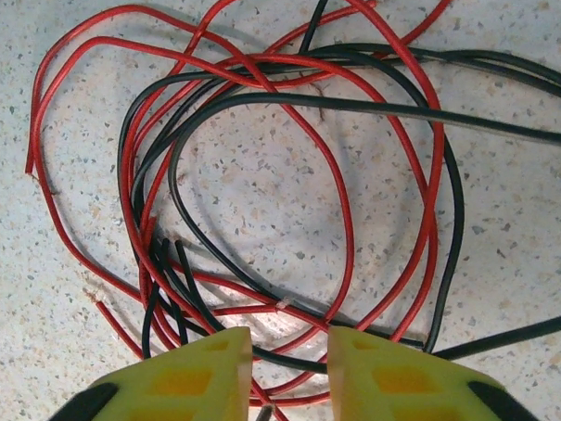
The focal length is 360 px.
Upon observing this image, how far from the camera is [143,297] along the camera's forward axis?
0.573ft

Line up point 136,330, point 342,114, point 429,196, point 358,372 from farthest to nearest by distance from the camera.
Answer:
1. point 136,330
2. point 342,114
3. point 429,196
4. point 358,372

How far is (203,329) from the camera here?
0.170 m

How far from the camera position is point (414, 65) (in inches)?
4.79

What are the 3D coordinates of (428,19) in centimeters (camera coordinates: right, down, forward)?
(5.6, -7.2, 13.5)

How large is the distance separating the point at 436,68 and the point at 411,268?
7.7 centimetres

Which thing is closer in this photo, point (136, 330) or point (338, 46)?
point (338, 46)

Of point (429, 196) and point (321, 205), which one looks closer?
point (429, 196)

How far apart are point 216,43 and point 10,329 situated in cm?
19.5

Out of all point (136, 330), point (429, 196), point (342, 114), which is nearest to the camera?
point (429, 196)

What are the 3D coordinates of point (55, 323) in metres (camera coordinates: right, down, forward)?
(-0.123, 0.061, 0.197)

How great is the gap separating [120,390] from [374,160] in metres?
0.118

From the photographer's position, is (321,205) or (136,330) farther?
(136,330)

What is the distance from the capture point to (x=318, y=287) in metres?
0.155

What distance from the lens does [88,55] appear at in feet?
0.594

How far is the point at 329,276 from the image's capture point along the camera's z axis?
0.504 ft

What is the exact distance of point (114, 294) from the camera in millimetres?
185

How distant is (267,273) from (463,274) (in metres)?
0.080

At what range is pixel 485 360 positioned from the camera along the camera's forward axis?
13.8 centimetres

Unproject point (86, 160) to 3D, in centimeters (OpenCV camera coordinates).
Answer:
(-9.9, -2.5, 18.5)

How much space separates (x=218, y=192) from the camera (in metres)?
0.166

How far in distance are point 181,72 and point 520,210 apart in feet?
0.501

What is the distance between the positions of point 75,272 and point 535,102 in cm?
22.1
